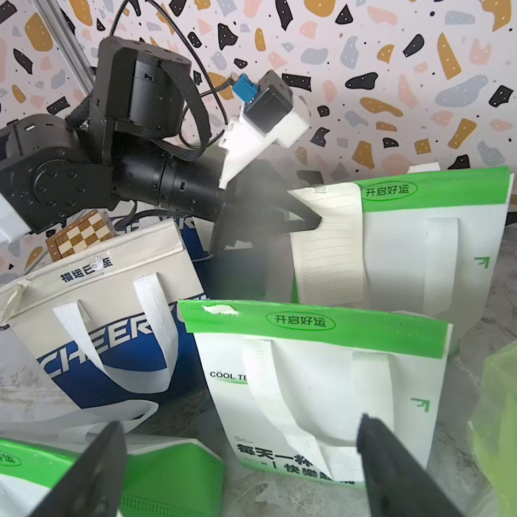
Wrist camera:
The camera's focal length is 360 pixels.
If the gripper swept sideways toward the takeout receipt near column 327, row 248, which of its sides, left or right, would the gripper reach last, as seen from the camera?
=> right
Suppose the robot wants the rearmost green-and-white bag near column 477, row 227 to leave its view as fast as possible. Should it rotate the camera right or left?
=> left
